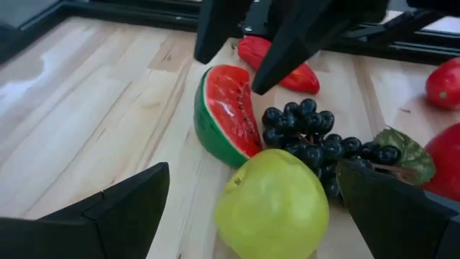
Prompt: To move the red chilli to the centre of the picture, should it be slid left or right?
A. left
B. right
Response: A.

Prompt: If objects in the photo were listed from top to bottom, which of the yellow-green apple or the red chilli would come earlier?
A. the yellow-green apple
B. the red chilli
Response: B.

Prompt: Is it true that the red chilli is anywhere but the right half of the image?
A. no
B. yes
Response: A.

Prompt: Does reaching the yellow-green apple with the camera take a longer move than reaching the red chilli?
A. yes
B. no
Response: B.

